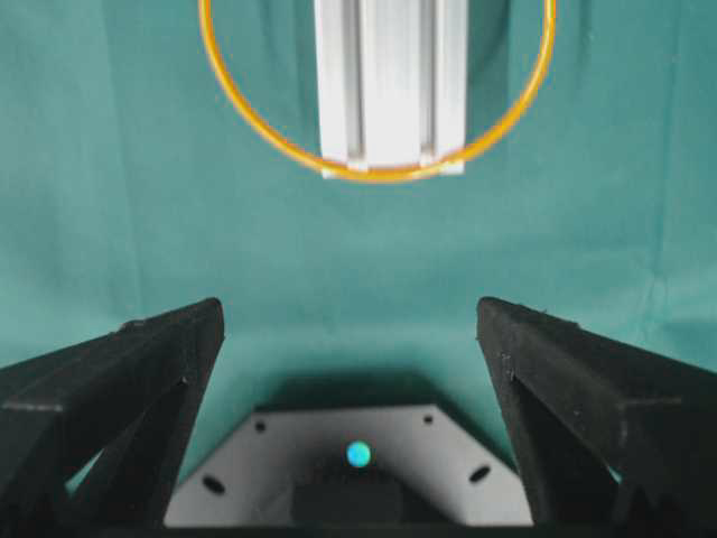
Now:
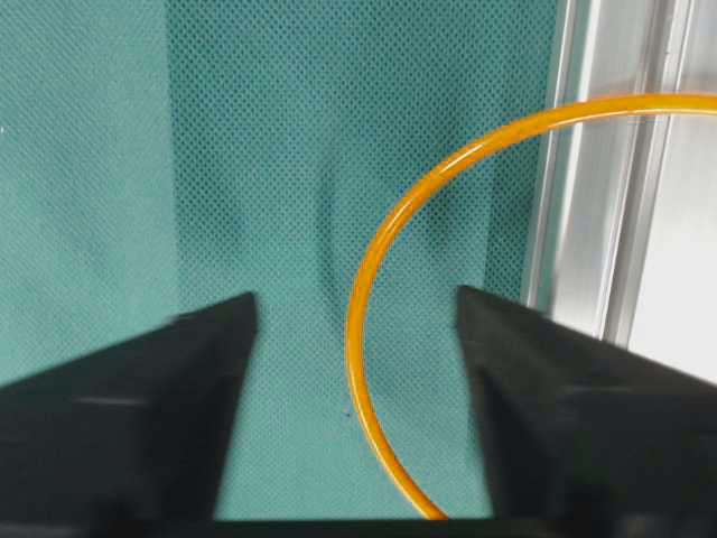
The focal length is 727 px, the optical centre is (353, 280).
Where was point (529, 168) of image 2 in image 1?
out of view
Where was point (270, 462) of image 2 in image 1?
[174, 128]
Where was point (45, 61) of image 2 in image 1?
out of view
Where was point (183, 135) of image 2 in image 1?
out of view
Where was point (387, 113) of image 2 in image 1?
out of view
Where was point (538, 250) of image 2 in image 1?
out of view
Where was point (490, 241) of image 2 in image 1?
out of view
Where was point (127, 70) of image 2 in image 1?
out of view
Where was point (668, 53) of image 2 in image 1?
out of view
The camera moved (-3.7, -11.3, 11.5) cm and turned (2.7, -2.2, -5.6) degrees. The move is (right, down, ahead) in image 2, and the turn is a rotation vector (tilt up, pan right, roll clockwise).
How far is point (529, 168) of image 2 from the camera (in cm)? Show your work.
In image 1: out of view, so can't triangulate
Depth by eye ≈ 18.1 cm
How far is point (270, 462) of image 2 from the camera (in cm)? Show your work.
In image 1: (174, 128)
Lens distortion: small
Corrected for the turn = (174, 128) rotated by (-2.7, 2.2, 5.6) degrees = (218, 149)
Disparity in y = 149 - 462 = -313 px
Pixels from centre = 149 - 280 = -131 px
Depth = (focal length × move down - pixels from centre × move ahead) / disparity = (727 × (-11.3) - (-131) × 11.5) / (-313) = (-8215.1 - (-1506.5)) / (-313) = -6708.6 / (-313) = 21.4 cm
